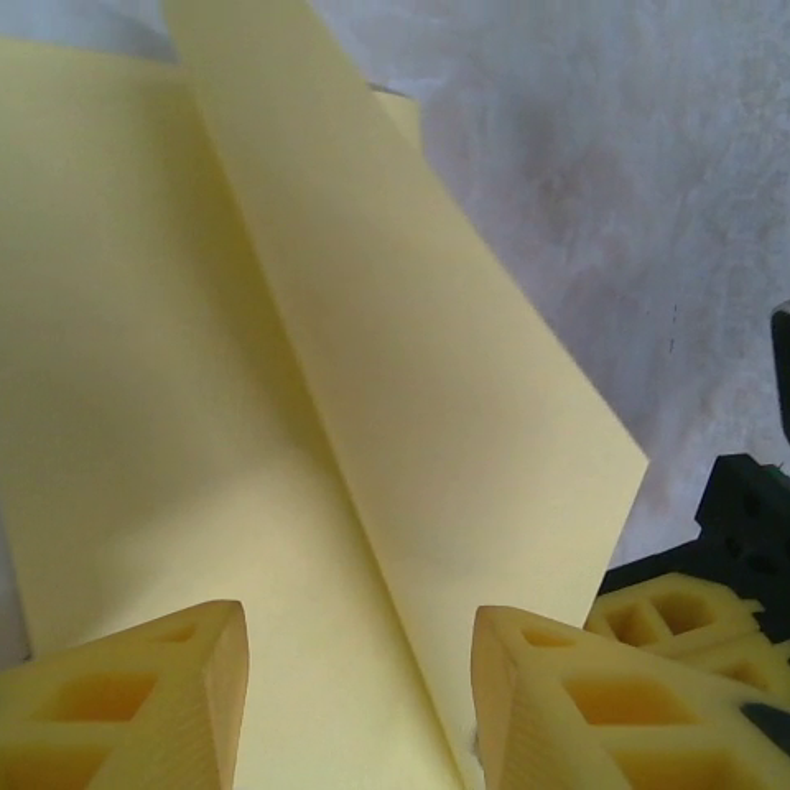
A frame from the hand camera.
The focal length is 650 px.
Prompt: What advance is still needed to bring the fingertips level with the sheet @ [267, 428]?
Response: ~0.036 m

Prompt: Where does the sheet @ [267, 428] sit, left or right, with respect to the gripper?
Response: left

